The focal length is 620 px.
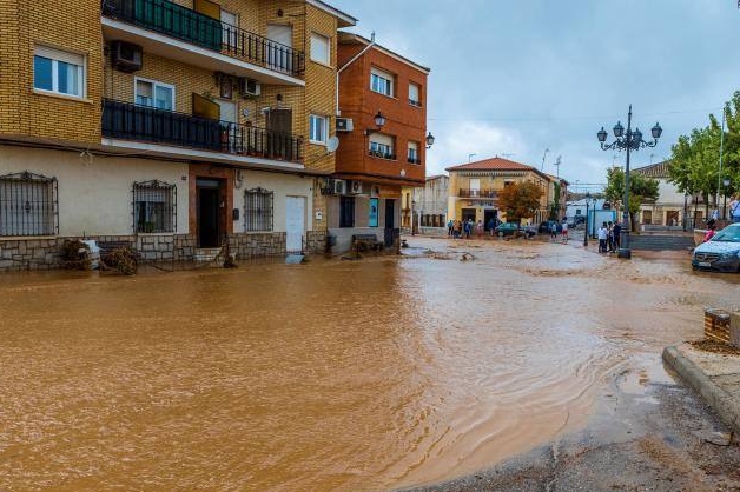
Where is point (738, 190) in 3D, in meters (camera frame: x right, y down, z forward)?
(23.01, -3.50, 38.43)

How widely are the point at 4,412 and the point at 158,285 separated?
792cm

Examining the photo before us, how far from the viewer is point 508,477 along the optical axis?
378cm

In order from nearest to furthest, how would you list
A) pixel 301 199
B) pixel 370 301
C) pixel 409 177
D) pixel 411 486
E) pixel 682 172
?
pixel 411 486 → pixel 370 301 → pixel 301 199 → pixel 409 177 → pixel 682 172

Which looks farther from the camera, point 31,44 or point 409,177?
point 409,177

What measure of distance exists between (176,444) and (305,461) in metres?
0.94

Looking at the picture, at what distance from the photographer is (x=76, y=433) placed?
4384 millimetres

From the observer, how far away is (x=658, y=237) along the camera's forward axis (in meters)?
34.8

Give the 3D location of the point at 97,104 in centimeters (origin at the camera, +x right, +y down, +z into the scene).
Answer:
(-631, -328, 1452)

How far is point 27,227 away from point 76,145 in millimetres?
2143

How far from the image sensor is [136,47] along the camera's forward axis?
1607 centimetres

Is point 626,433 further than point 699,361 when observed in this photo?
No

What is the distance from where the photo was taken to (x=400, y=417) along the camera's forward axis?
4.96 m

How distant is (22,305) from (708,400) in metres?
9.28

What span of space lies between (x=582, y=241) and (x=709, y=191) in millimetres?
9328

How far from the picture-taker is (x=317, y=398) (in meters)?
5.34

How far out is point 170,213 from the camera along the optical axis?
57.4 feet

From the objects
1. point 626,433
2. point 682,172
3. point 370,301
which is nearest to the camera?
point 626,433

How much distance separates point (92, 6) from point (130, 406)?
40.8 ft

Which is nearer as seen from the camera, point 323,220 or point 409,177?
point 323,220

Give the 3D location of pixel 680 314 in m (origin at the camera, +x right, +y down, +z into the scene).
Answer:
(5.34, 1.18, 10.55)

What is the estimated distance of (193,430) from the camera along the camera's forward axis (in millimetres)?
4511

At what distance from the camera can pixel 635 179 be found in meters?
62.1
